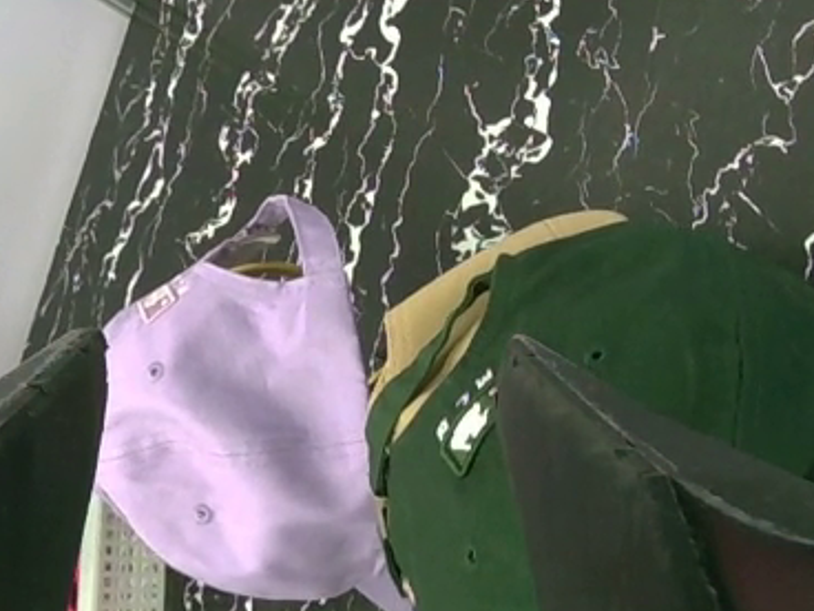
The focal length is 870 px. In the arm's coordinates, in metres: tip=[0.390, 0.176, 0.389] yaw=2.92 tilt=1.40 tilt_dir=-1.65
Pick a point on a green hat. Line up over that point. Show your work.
Green hat: pixel (715, 337)
Going straight down, the gripper lands at: (801, 559)
Gap right in the picture ~ 0.037 m (as if seen from straight overhead; perspective puts the point's pixel left of the landing spot)
Gap up in the picture ~ 0.035 m
Picture right, in the arm's axes = (cos(yaw), sin(yaw)) = (cos(2.92), sin(2.92)) = (-0.976, 0.220)
Picture up, in the arm's axes = (-sin(yaw), cos(yaw)) = (-0.220, -0.976)
Move = gap right * picture right + gap up * picture up = 0.037 * (-0.976, 0.220) + 0.035 * (-0.220, -0.976) = (-0.044, -0.026) m
New position = tip + move = (0.390, 0.176) + (-0.044, -0.026) = (0.346, 0.150) m
Length of the move = sqrt((-0.044)**2 + (-0.026)**2) = 0.051 m
Lined up before moving (within 0.02 m)? 0.051 >= 0.02, so no
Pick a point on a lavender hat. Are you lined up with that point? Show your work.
Lavender hat: pixel (233, 463)
Going straight down, the gripper lands at: (801, 559)
Gap right in the picture ~ -0.159 m
Gap up in the picture ~ 0.032 m
Picture right, in the arm's axes = (cos(yaw), sin(yaw)) = (cos(2.92), sin(2.92)) = (-0.976, 0.220)
Picture up, in the arm's axes = (-sin(yaw), cos(yaw)) = (-0.220, -0.976)
Move = gap right * picture right + gap up * picture up = -0.159 * (-0.976, 0.220) + 0.032 * (-0.220, -0.976) = (0.148, -0.066) m
New position = tip + move = (0.390, 0.176) + (0.148, -0.066) = (0.538, 0.110) m
Length of the move = sqrt(0.148**2 + (-0.066)**2) = 0.162 m
Lined up (within 0.02 m)? 0.162 >= 0.02, so no
